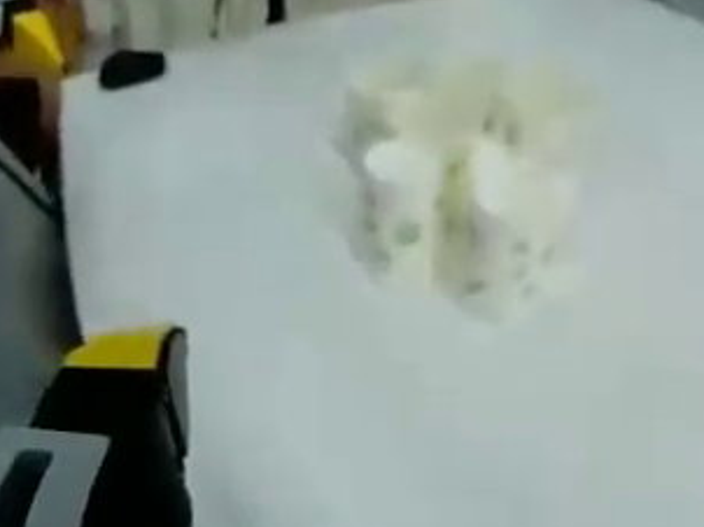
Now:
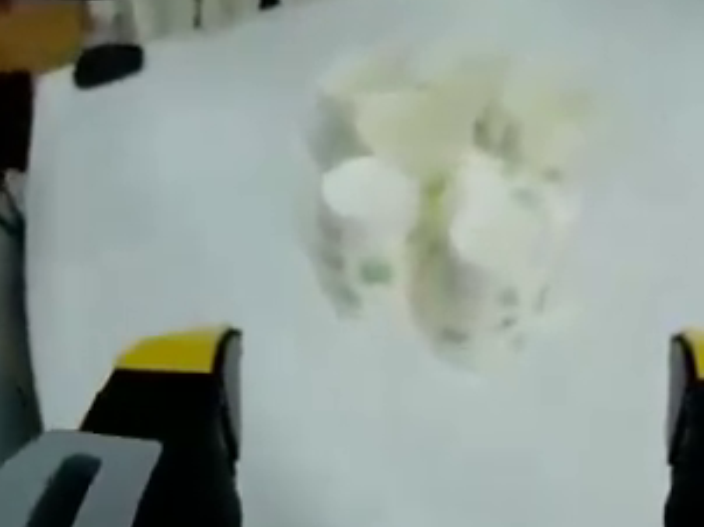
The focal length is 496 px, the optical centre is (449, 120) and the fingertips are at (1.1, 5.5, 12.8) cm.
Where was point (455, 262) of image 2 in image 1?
[472, 229]
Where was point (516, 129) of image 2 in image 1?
[520, 124]
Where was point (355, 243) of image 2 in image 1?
[390, 208]
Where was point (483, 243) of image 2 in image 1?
[496, 213]
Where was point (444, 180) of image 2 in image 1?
[460, 162]
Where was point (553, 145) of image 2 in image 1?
[552, 137]
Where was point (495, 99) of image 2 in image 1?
[501, 98]
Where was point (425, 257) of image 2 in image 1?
[445, 227]
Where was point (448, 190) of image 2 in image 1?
[464, 170]
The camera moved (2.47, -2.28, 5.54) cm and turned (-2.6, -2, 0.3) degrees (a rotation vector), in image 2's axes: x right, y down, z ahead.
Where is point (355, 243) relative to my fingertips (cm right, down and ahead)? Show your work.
In image 1: (390, 208)
Lens distortion: small
Without the rotation = (390, 208) rotated by (2.6, 2, -0.3) degrees = (408, 185)
Parallax in y = 185 - 243 = -58 px
Pixels from centre = 185 - 120 = 65 px
Depth = (focal length · move down - pixels from centre · move ahead) / parallax = (496 · (-2.28) - 65 · 5.54) / (-58) = (-1130.88 - 360.1) / (-58) = -1490.98 / (-58) = 25.7 cm
Right of the camera ≈ -5.0 cm
Down from the camera ≈ 6.6 cm
Offset = (right, down, depth) - fingertips = (-5.0, 6.6, 25.7) - (1.1, 5.5, 12.8) = (-6.1, 1.1, 12.9) cm
If I closed now, would that point be between the fingertips? no
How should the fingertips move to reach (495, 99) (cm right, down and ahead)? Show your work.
In image 1: (501, 98)
Lens distortion: small
Without the rotation = (501, 98) rotated by (2.6, 2, -0.3) degrees = (519, 75)
Parallax in x = 519 - 495 = 24 px
Pixels from centre = 519 - 449 = 70 px
Depth = (focal length · move right - pixels from centre · move ahead) / parallax = (496 · 2.47 - 70 · 5.54) / 24 = (1225.12 - 387.8) / 24 = 837.32 / 24 = 34.9 cm
Right of the camera = (x - centre x) · depth / focal length = (495 - 449) · 34.9 / 496 = 3.2 cm
Down from the camera = (y - centre y) · depth / focal length = (99 - 120) · 34.9 / 496 = -1.5 cm
Offset = (right, down, depth) - fingertips = (3.2, -1.5, 34.9) - (1.1, 5.5, 12.8) = (2.1, -7.0, 22.1) cm
If I closed now, would that point be between the fingertips? no
